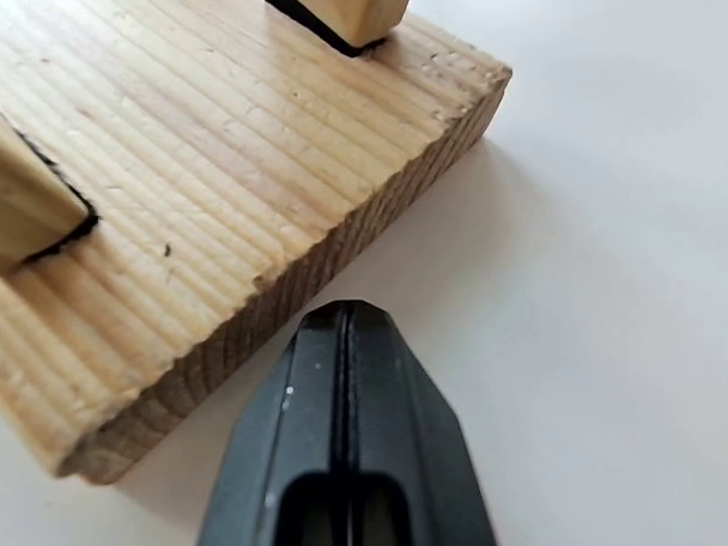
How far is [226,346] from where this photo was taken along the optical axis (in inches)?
3.01

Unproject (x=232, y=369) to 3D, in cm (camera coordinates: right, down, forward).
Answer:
(-3.2, 2.4, 8.8)

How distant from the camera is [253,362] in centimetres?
9.1

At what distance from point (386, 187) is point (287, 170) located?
2.4 centimetres

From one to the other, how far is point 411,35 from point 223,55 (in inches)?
2.28

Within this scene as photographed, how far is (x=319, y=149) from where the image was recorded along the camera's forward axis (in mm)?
91

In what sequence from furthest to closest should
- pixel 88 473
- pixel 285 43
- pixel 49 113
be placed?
pixel 285 43 > pixel 49 113 > pixel 88 473

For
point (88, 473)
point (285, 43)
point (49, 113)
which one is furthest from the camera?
point (285, 43)

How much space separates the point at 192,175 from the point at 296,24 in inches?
2.55

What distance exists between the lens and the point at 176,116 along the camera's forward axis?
9.3 cm

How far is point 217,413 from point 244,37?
0.10 meters

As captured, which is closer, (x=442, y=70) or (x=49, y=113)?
(x=49, y=113)

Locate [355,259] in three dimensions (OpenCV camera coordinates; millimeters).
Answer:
(-3, -4, 105)

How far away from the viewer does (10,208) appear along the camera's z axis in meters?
0.06

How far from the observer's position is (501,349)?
0.10 metres

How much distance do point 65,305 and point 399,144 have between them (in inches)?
3.22

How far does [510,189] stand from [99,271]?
4.60 inches

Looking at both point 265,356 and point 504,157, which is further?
point 504,157

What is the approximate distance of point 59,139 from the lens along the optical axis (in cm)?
8.5

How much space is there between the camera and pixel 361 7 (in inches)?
3.98

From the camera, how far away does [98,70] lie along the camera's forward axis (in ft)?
0.32

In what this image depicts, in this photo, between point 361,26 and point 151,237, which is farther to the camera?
point 361,26

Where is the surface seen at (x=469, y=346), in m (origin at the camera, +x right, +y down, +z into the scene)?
(0.028, 0.019, 0.095)
